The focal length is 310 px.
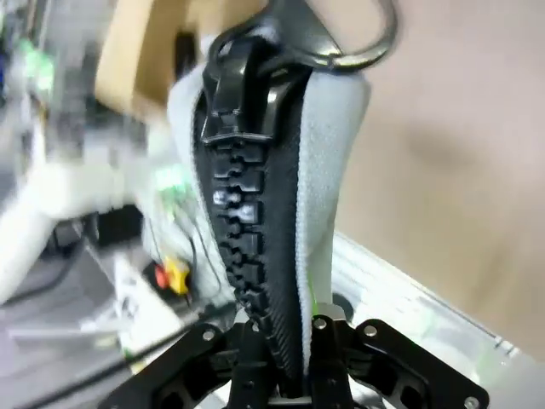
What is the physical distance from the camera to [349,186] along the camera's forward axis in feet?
1.298

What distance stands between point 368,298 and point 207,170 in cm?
55.5

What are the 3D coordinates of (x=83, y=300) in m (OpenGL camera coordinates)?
(-2.304, -1.085, -3.168)

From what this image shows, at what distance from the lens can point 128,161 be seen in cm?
71.3

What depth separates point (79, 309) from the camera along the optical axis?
3.089 m

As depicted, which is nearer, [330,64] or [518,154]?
[330,64]

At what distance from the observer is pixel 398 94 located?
33.0 cm

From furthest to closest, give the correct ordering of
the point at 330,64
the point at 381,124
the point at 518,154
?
1. the point at 381,124
2. the point at 518,154
3. the point at 330,64

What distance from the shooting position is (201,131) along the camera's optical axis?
0.084 meters

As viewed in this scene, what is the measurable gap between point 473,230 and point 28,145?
2.983m

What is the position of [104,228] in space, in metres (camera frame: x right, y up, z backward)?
(-1.254, -0.133, -2.074)

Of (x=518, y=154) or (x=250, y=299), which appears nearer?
(x=250, y=299)

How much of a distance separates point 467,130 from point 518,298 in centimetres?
21.1

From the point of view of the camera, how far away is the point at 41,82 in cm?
156.4

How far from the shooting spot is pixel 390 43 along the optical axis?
1.043 ft

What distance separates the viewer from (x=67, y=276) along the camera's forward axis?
299.9 centimetres

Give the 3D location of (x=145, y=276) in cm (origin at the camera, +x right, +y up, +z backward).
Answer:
(-40.3, -20.7, -91.0)

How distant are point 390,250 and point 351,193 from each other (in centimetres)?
8.9

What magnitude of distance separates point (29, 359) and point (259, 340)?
11.615 feet

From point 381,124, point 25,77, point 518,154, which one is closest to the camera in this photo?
point 518,154

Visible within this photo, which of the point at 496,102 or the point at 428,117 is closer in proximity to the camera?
the point at 496,102

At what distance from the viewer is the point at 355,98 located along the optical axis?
0.265 ft

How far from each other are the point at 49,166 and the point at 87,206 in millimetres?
129
